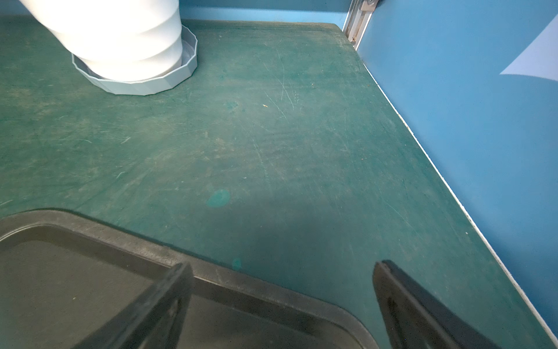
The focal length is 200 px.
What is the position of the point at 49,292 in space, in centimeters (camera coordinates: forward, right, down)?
(13.0, -15.3, 7.7)

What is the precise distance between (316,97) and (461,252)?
0.749 ft

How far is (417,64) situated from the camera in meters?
0.32

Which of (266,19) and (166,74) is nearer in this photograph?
(166,74)

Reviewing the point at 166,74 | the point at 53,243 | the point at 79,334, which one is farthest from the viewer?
the point at 166,74

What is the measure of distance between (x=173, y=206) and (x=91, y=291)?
0.07 meters

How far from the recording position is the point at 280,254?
164 millimetres

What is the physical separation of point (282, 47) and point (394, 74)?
0.21 m

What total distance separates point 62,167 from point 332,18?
480mm

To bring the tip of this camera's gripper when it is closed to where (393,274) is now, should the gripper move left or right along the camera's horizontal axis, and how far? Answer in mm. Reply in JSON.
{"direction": "right", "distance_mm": 44}

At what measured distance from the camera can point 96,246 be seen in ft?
0.48

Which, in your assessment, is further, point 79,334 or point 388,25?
point 388,25

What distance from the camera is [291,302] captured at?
146 millimetres

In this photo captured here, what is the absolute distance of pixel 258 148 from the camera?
0.718 ft

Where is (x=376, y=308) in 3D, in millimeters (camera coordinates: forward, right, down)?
(152, 77, 102)

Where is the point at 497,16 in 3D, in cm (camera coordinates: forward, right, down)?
(22.4, 25.3, -16.3)

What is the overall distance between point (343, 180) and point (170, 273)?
17.7 centimetres

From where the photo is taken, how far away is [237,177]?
0.20 metres

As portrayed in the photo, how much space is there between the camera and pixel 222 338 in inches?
5.13

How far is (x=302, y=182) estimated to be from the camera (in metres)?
0.20

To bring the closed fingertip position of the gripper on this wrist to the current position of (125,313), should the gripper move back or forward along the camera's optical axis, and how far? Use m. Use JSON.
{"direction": "back", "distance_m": 0.036}

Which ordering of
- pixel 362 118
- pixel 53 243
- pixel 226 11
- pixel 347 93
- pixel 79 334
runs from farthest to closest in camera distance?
pixel 226 11 → pixel 347 93 → pixel 362 118 → pixel 53 243 → pixel 79 334

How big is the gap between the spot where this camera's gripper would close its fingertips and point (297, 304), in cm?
6.8

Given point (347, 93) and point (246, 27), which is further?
point (246, 27)

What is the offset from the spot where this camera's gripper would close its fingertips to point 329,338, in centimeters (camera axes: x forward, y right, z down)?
(4.4, 3.1, 6.1)

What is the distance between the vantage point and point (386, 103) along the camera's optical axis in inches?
11.69

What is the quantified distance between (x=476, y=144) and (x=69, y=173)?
17.78 inches
